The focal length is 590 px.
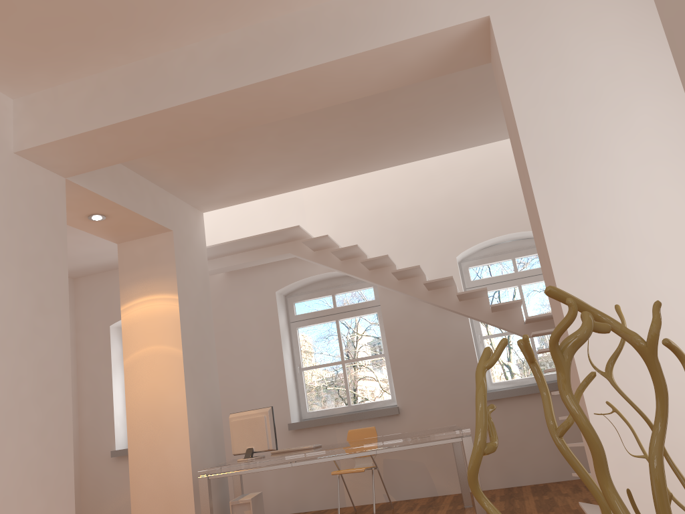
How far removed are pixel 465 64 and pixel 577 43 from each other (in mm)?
773

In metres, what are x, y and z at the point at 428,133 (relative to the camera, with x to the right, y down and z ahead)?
(0.80, -1.15, 5.53)

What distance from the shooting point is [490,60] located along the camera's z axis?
373cm

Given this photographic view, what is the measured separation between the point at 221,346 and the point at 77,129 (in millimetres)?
4188

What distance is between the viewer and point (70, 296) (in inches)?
323

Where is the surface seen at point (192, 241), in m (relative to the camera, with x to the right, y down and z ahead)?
(-1.57, -0.16, 6.24)

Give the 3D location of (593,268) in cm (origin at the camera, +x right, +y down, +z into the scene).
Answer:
(121, 6, 286)

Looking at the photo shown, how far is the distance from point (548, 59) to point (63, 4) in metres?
2.66

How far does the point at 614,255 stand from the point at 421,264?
4.28 metres

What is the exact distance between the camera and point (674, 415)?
2.64 m

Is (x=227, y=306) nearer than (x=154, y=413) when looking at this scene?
No

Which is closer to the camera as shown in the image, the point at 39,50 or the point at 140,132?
the point at 39,50

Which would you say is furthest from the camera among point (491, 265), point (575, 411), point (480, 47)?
point (491, 265)

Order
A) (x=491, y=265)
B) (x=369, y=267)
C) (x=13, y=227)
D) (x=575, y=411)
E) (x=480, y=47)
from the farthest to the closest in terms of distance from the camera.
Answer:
(x=491, y=265) → (x=369, y=267) → (x=13, y=227) → (x=480, y=47) → (x=575, y=411)

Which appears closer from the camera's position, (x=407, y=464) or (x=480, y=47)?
(x=480, y=47)

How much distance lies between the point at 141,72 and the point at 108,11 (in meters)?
0.49

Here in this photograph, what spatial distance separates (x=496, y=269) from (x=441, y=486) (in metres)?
3.59

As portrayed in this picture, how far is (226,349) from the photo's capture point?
753 cm

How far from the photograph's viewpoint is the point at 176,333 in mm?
5618

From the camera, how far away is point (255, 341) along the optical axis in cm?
744

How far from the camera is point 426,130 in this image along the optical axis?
17.9ft

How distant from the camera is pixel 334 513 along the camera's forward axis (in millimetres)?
6410

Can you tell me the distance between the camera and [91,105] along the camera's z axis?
3.87 meters
